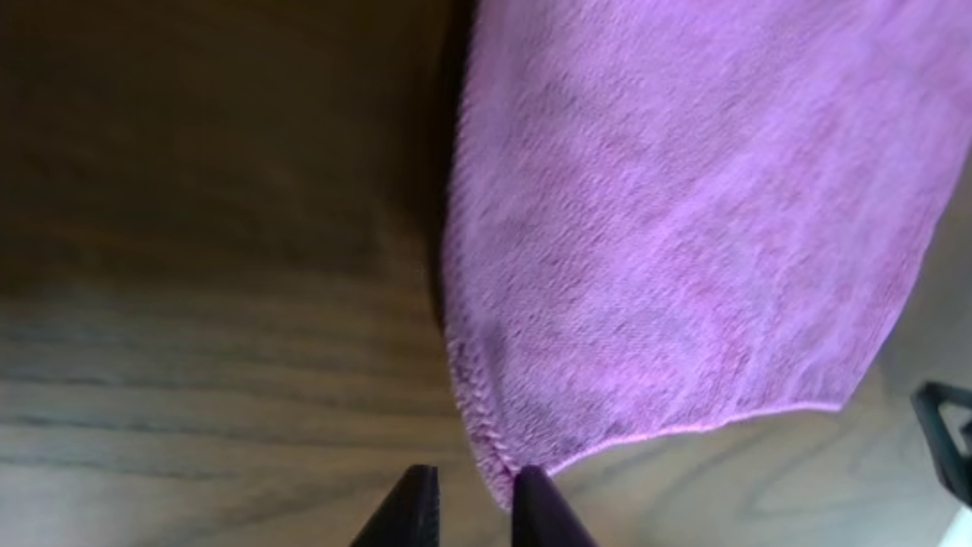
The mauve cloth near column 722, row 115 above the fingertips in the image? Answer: Yes.
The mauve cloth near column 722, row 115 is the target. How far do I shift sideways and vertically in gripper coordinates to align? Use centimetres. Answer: Right by 7.3 cm, up by 4.4 cm.
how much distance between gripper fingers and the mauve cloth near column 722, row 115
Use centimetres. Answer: 13.1 cm.
